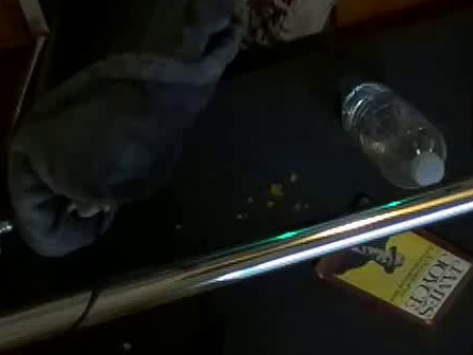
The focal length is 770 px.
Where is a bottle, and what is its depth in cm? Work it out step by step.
Position in the image: (394, 132)
Edge pixels: (371, 159), (418, 112)
Span in pixels = √((418 − 371)² + (159 − 112)²) = 66 px
True span ≈ 6.2 cm
Depth = focal length × true span / span in pixels = 770 × 6.2 / 66 = 72.3 cm
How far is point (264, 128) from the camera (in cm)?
81.9
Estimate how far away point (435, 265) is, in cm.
93.2
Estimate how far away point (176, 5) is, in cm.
43.6
